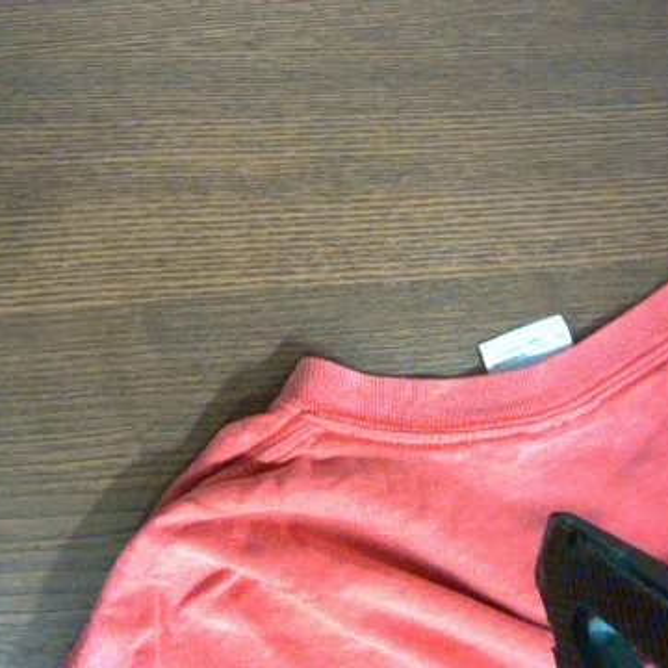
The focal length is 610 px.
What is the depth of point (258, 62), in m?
0.22
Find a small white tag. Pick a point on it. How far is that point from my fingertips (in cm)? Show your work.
Where the fingertips would meet: at (244, 548), depth ≈ 9.5 cm
Small white tag: at (529, 344), depth ≈ 21.7 cm
Ahead = object depth - fingertip depth = 21.7 - 9.5 = 12.2 cm
Right of the fingertips ≈ 10.2 cm
Down from the fingertips ≈ -3.0 cm
Straight-line distance = √(ahead² + right² + down²) = √(12.2² + 10.2² + (-3.0)²) = 16.2 cm
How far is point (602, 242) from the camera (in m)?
0.22
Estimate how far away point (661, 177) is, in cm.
22.6
